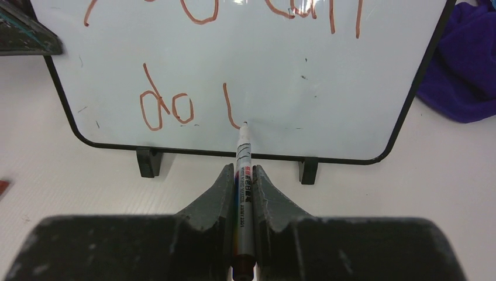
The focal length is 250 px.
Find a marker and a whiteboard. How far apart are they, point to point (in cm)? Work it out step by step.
Marker: pixel (243, 243), depth ≈ 9.0 cm
Whiteboard: pixel (309, 62), depth ≈ 19.7 cm
Offset in the image plane ≈ 10.9 cm
Depth offset = 19.7 − 9.0 = 10.7 cm
Straight-line distance = √(offset in the image plane² + depth offset²) = √(10.9² + 10.7²) = 15.3 cm
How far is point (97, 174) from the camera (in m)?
0.256
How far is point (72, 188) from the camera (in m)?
0.250
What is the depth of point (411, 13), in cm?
17.5
